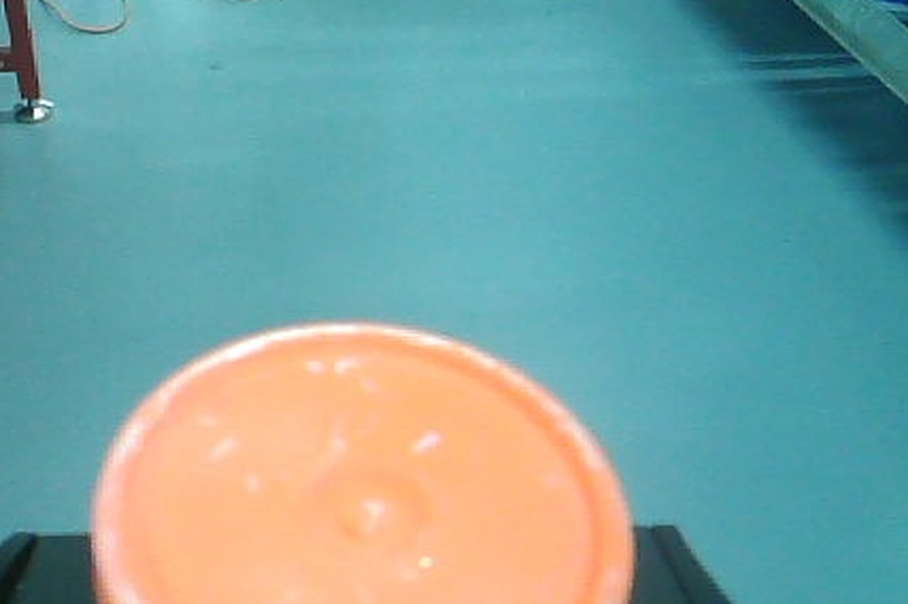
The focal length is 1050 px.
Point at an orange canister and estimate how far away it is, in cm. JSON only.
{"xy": [362, 537], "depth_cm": 10.5}
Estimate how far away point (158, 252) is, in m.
1.789
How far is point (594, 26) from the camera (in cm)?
246.6
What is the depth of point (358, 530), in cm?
10.5
